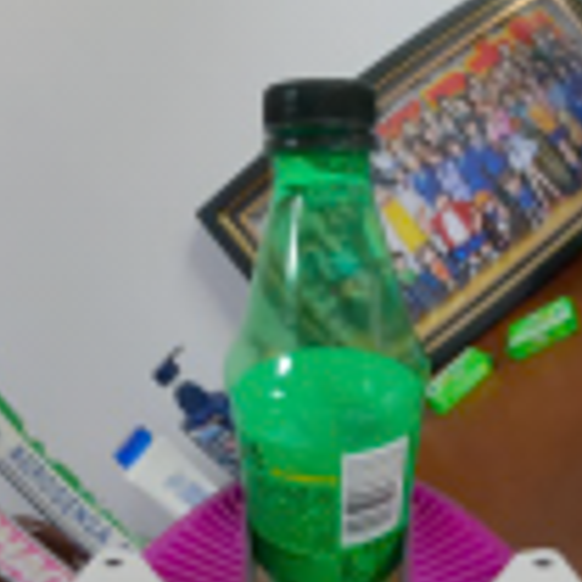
[INFO] the spot at pixel [232, 243] distance from lens: 61.5cm
[INFO] can see the green plastic bottle: yes
[INFO] farther from lens, the spot at pixel [540, 500] or the spot at pixel [226, 81]: the spot at pixel [226, 81]
